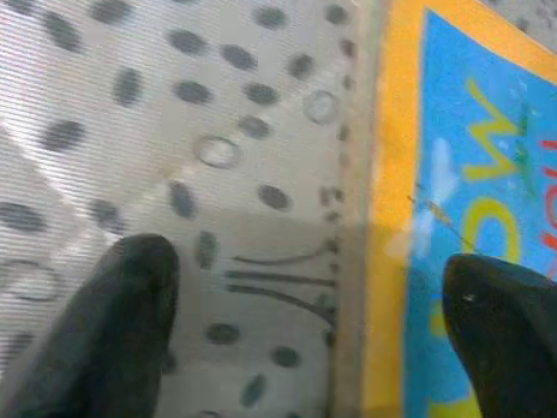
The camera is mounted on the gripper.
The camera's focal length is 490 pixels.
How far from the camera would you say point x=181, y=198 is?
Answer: 10.9 centimeters
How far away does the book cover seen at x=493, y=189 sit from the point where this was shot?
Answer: 14.4 centimeters
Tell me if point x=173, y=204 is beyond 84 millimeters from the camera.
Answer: yes
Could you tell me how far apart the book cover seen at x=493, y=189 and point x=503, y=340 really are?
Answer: 7.7 centimeters
